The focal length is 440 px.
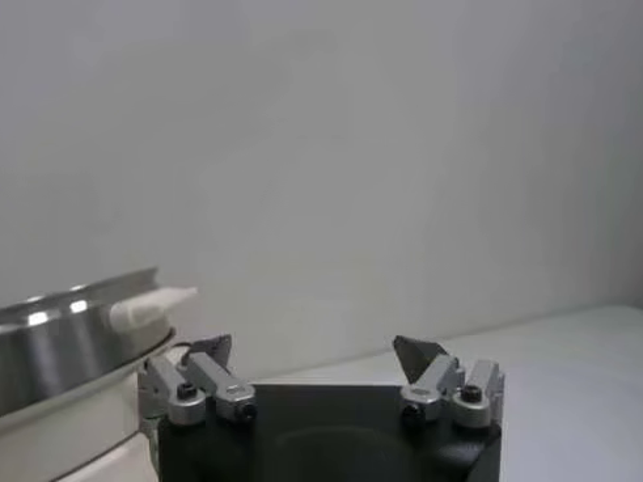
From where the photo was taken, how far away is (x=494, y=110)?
0.679 meters

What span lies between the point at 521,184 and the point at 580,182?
8.8 centimetres

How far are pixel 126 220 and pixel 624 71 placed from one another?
0.807 meters

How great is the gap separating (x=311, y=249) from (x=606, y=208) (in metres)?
0.457

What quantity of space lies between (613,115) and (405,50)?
0.327 meters

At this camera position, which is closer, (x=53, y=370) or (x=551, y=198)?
(x=53, y=370)

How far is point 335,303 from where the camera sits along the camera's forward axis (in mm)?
707

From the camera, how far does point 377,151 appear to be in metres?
0.686

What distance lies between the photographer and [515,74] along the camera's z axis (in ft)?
2.217

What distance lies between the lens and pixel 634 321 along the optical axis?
0.605 metres

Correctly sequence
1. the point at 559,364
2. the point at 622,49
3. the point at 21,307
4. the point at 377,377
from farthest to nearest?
the point at 622,49
the point at 377,377
the point at 559,364
the point at 21,307

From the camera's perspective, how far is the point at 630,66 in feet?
2.211

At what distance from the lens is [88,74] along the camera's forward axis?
688mm

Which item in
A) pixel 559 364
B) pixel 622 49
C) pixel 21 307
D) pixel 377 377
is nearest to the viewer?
pixel 21 307

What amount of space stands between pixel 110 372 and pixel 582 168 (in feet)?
2.287

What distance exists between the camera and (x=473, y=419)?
14.3cm

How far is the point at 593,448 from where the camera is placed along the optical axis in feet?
1.105

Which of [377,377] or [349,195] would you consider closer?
[377,377]

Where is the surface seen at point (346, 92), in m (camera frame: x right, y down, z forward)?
(0.037, -0.231, 0.681)

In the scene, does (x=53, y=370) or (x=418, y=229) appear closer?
(x=53, y=370)

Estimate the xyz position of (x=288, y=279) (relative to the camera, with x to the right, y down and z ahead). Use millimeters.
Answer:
(-54, 63, 706)

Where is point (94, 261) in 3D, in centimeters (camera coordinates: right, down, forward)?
(-38.7, 3.5, 71.4)

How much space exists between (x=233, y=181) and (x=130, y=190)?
17.6cm
